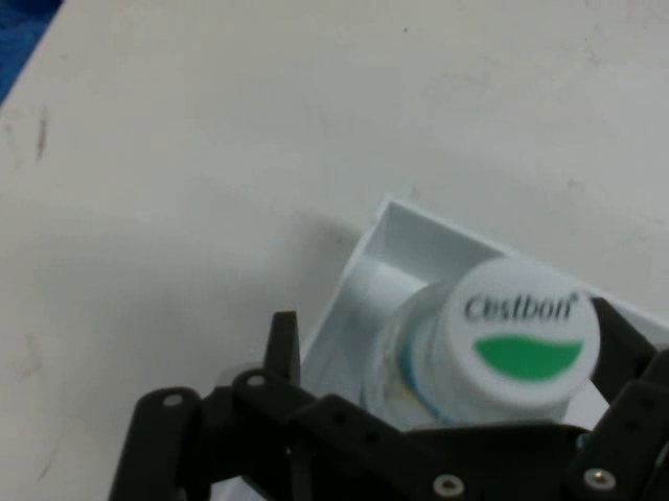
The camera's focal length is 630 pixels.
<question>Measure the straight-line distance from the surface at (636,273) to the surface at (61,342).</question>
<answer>roughly 27.3 centimetres</answer>
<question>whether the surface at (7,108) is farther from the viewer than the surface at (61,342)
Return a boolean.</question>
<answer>true</answer>
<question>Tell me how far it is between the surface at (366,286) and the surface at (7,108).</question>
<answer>roughly 22.0 centimetres</answer>
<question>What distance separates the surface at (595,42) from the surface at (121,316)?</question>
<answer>roughly 29.4 centimetres</answer>
